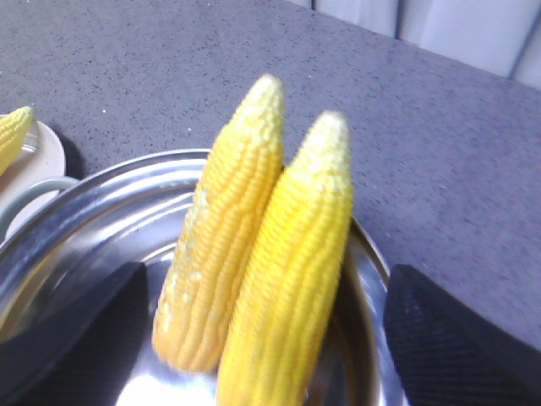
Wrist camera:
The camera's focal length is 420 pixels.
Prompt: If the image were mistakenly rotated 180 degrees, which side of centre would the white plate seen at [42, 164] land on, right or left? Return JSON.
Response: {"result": "right"}

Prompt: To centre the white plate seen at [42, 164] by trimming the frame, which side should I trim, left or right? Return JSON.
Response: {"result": "right"}

